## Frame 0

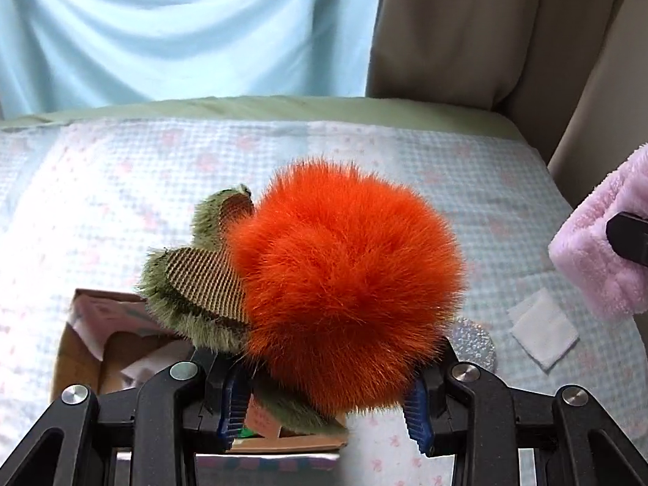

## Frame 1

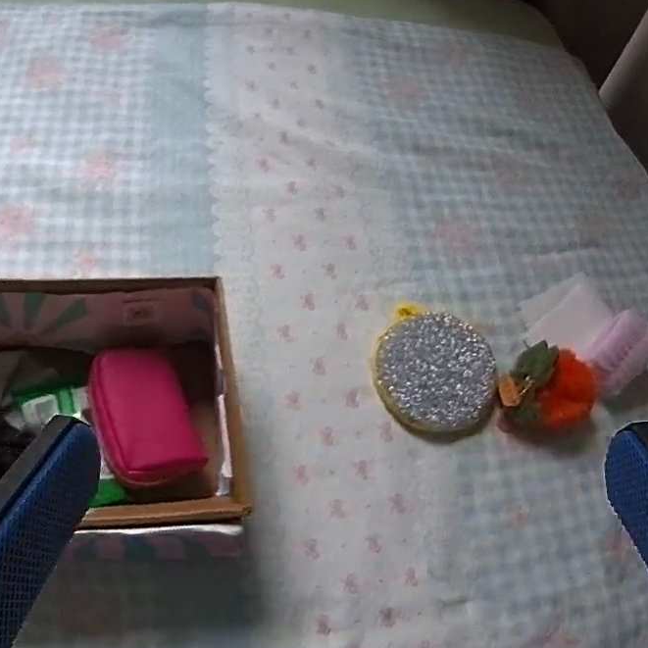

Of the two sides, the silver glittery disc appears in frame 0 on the right.
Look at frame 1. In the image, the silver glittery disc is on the right.
